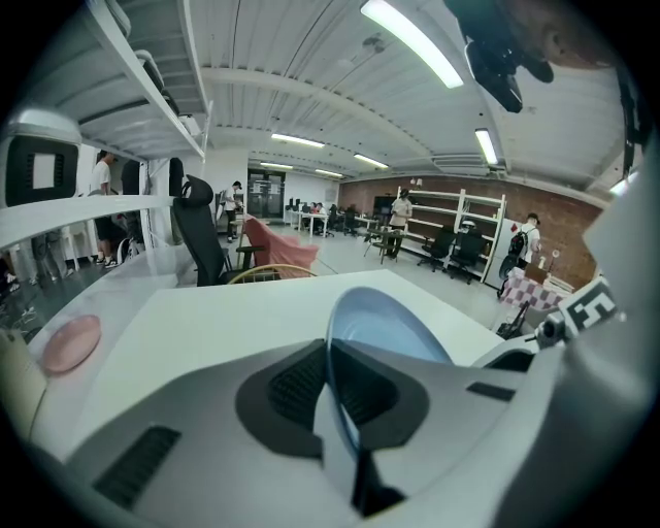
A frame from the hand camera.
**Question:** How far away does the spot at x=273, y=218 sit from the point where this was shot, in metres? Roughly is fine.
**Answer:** 5.57 metres

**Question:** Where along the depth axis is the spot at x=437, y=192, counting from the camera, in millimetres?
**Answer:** 3489 millimetres

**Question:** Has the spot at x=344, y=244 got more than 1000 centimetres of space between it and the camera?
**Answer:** no

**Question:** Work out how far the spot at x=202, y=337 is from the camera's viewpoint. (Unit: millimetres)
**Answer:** 220 millimetres

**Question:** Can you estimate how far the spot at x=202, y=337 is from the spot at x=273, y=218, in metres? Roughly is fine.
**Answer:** 5.98 metres

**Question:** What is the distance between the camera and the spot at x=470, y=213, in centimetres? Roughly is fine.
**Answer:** 300 centimetres

